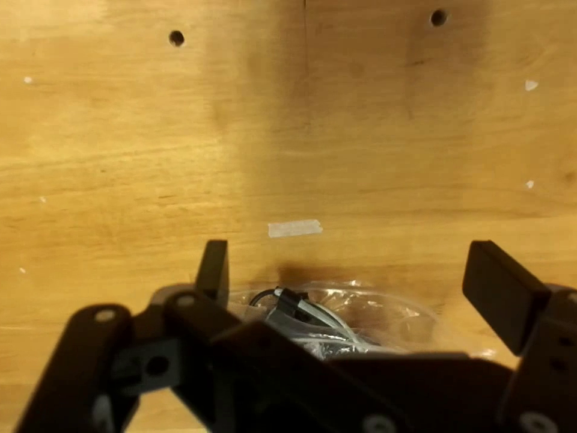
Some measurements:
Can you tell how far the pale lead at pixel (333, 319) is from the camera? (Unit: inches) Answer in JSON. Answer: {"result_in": 13.1}
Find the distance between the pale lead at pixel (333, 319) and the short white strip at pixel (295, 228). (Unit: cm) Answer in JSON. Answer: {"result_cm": 7.4}
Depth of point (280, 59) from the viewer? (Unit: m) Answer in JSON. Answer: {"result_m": 0.273}
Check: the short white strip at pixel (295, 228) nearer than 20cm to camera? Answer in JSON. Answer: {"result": false}
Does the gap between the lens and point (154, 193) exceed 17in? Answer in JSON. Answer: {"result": false}
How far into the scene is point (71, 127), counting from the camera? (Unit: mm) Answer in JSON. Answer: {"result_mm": 295}
